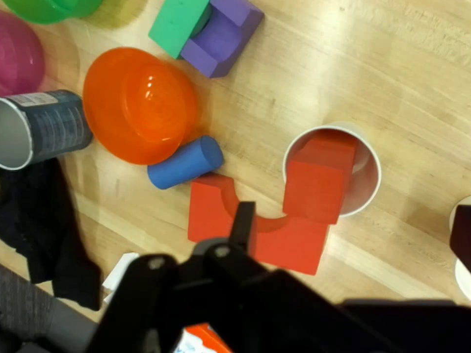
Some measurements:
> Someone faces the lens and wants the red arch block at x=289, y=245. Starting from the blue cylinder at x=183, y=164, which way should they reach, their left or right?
left
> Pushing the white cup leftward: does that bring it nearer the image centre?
yes
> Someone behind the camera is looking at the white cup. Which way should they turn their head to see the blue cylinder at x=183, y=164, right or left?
left
